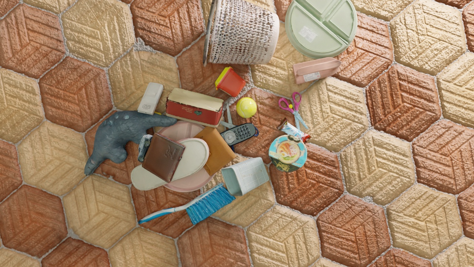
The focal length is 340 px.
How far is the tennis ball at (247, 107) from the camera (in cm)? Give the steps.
Opposite edges: (246, 97), (246, 118)
Physical size ≈ 6.7 cm
Size in pixels = 118 - 97 = 21 px
Distance = focal length * physical size / size in pixels = 340 * 6.7 / 21 = 108.5 cm
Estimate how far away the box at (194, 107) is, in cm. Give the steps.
Opposite edges: (166, 100), (222, 114)
Physical size ≈ 17.7 cm
Size in pixels = sqrt((222 - 166)^2 + (114 - 100)^2) = 58 px
Distance = focal length * physical size / size in pixels = 340 * 17.7 / 58 = 103.8 cm
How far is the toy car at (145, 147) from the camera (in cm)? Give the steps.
Opposite edges: (149, 134), (138, 161)
Physical size ≈ 8.8 cm
Size in pixels = sqrt((149 - 138)^2 + (161 - 134)^2) = 29 px
Distance = focal length * physical size / size in pixels = 340 * 8.8 / 29 = 103.2 cm
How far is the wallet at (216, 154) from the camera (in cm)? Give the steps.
Opposite edges: (198, 132), (224, 166)
Physical size ≈ 13.1 cm
Size in pixels = sqrt((224 - 198)^2 + (166 - 132)^2) = 43 px
Distance = focal length * physical size / size in pixels = 340 * 13.1 / 43 = 103.6 cm
